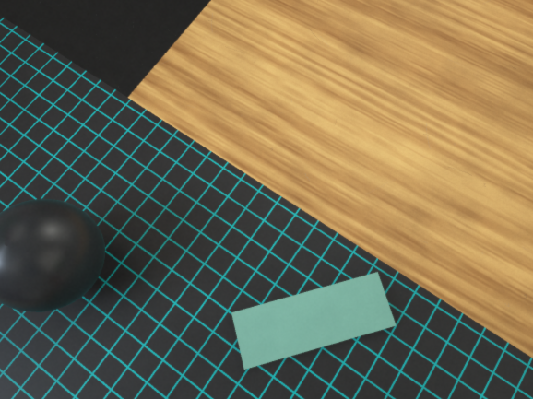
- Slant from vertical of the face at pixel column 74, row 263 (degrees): 28
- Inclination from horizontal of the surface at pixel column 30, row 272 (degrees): 36
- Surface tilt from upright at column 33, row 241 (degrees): 67
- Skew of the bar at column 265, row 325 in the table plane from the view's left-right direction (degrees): 14
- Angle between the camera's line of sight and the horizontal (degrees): 71
